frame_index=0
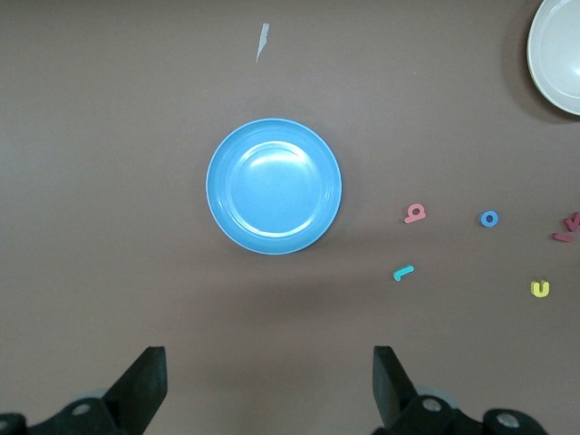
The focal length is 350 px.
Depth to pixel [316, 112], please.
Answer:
0.516 m
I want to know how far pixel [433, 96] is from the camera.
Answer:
0.507 m
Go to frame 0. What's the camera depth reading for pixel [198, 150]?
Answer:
0.531 m
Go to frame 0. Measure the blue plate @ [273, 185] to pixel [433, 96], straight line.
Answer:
0.266 m
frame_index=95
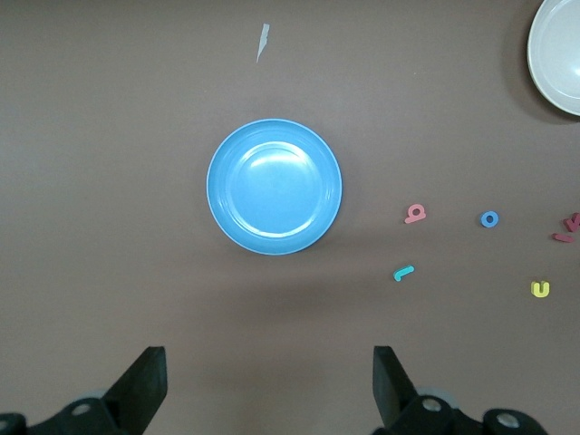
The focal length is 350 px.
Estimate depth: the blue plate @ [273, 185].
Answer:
0.530 m
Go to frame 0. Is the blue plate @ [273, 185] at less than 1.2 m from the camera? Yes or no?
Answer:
yes
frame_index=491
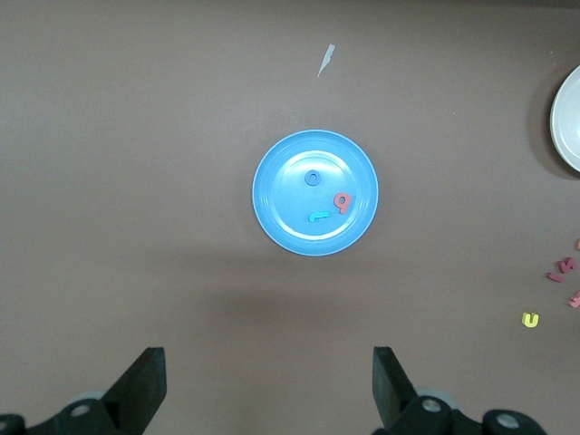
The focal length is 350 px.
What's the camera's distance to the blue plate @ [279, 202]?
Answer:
0.570 m
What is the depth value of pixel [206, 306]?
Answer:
0.593 m
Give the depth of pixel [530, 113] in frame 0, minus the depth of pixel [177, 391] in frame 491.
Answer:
-0.104 m
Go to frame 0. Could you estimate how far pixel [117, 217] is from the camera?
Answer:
0.550 m
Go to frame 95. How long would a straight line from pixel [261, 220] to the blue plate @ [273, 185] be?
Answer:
0.056 m
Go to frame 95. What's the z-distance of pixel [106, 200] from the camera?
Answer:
0.548 m
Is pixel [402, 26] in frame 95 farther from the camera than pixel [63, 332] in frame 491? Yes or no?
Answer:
no
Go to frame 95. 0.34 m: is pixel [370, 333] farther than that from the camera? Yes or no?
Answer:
yes
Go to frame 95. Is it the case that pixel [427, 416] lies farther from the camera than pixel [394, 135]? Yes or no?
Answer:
no
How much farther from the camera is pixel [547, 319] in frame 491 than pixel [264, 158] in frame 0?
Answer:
0.089 m
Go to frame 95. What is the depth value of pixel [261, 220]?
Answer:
0.537 m
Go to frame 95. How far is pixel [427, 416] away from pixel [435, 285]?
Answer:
0.488 m
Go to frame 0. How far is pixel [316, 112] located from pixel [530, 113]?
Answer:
0.309 m
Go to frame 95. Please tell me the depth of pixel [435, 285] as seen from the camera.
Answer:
0.549 m
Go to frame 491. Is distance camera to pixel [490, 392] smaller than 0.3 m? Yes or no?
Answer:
no
